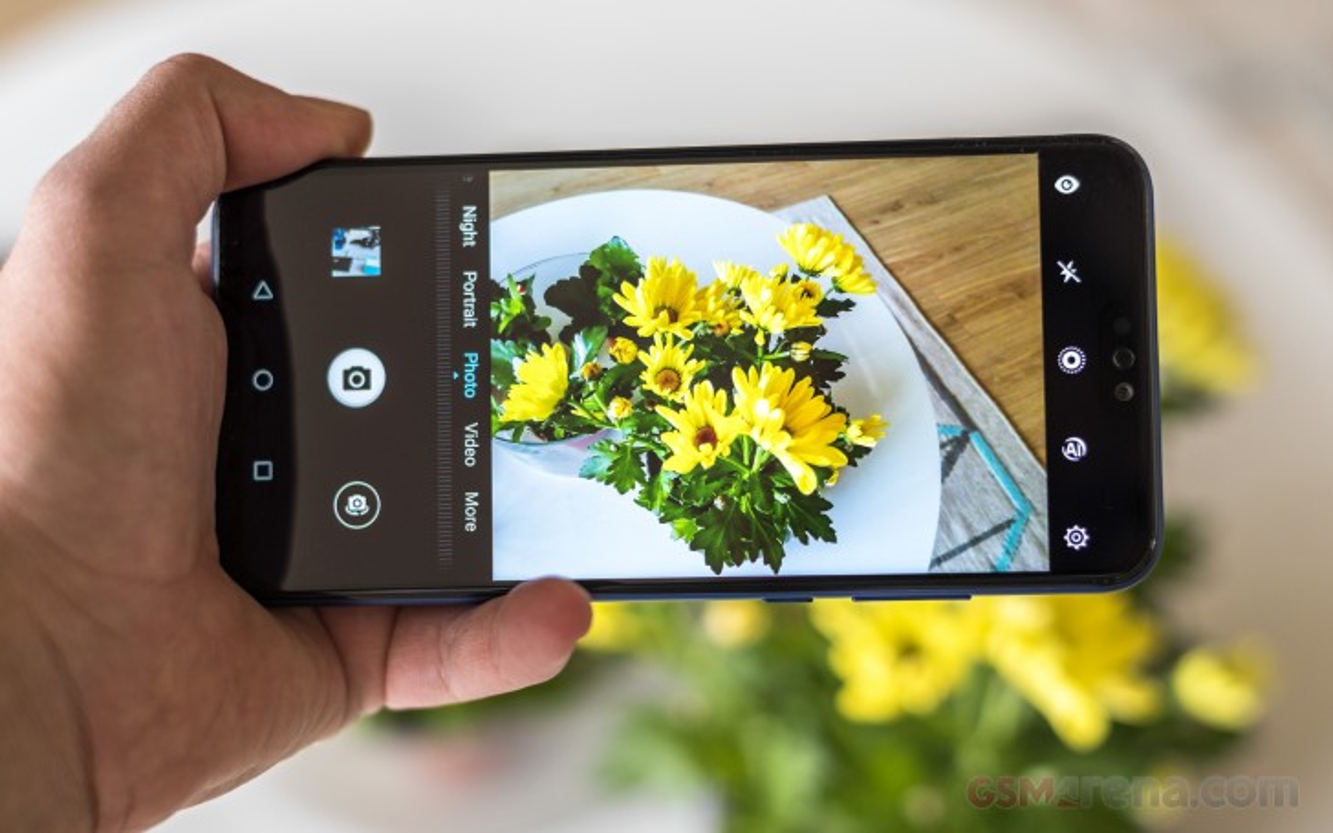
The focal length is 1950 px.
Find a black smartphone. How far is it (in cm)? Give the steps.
Pixel: (691, 370)
Edges: (229, 385), (1152, 363)
Size in the image = sqrt((1152 - 229)^2 + (385 - 363)^2) = 923 px
True size: about 15.7 cm
Distance = focal length * true size / size in the image = 1950 * 15.7 / 923 = 33.2 cm
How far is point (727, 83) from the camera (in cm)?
45.1
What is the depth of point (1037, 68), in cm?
45.0
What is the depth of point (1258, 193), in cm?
44.2
